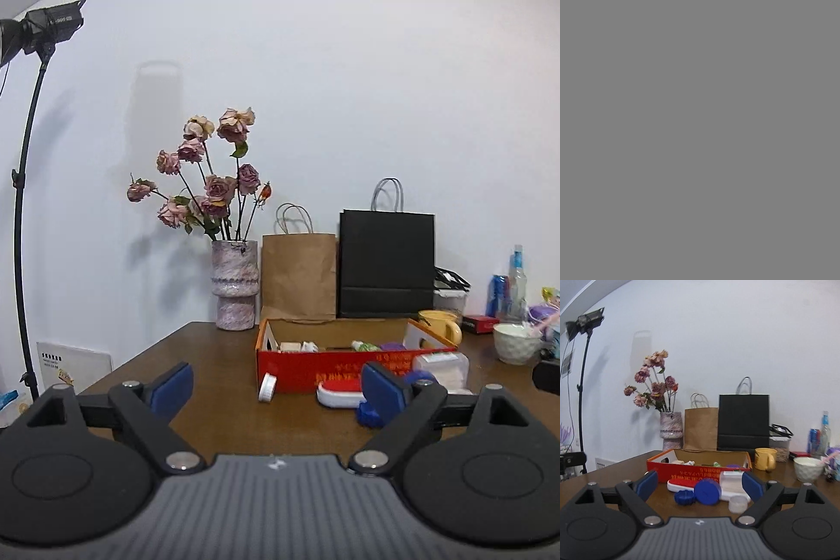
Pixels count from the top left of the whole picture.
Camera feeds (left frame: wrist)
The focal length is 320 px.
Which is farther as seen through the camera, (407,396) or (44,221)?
(44,221)

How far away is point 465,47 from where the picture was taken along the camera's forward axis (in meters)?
0.787

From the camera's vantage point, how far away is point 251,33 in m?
0.868

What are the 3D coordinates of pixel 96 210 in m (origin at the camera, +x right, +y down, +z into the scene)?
(-0.644, -0.246, 0.981)

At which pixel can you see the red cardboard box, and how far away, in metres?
[314, 370], 0.461 metres

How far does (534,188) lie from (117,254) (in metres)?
1.449

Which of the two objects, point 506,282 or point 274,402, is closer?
point 274,402

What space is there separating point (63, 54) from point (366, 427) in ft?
5.719

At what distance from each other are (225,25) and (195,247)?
82.1cm

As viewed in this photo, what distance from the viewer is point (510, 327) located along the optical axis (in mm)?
597

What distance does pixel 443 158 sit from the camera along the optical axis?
0.847 m

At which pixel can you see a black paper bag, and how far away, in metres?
(386, 262), 0.788 metres

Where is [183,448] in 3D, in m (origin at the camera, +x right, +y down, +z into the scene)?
(-0.022, 0.037, 0.062)

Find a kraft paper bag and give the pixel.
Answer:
(298, 275)

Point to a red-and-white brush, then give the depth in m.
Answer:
(338, 394), 0.409 m

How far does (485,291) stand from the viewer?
0.871m

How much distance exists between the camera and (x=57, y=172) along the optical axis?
3.238 ft

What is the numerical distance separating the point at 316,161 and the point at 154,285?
2.062 ft

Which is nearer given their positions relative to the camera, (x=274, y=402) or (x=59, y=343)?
(x=274, y=402)

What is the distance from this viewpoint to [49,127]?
3.200ft

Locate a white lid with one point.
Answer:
(267,387)

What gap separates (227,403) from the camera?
43.2 centimetres
